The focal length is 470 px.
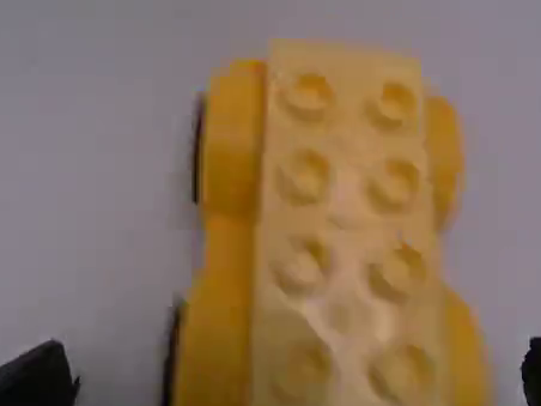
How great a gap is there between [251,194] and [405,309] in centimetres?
3.7

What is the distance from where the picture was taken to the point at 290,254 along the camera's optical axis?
81 mm

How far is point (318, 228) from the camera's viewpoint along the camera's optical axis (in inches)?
3.29

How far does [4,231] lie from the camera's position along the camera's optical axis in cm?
11.8

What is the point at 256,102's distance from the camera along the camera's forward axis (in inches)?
3.84

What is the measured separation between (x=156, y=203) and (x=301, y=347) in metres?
0.06

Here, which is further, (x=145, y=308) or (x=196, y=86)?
(x=196, y=86)

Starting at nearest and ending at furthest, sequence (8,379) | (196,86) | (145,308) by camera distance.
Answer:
(8,379) < (145,308) < (196,86)

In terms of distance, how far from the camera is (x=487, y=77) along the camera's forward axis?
0.15 metres

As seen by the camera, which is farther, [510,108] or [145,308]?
[510,108]

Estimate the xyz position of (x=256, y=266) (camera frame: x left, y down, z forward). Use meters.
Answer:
(0.002, 0.011, 0.081)

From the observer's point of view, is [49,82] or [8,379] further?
[49,82]

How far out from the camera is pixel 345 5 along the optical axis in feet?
0.50

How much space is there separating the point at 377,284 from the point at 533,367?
1.54 inches

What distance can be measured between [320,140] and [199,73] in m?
0.06

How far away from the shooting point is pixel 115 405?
0.354 ft

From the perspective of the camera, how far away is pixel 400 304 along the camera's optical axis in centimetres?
8.1

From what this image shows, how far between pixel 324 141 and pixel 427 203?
2.3 cm

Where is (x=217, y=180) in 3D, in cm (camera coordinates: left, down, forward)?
(1.1, -0.5, 9.6)

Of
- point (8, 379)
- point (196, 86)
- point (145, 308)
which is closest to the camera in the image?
point (8, 379)

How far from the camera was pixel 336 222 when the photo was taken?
0.08 m

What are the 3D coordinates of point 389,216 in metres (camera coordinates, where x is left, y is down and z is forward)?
(-0.022, 0.002, 0.086)

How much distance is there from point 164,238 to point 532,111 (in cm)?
12.3
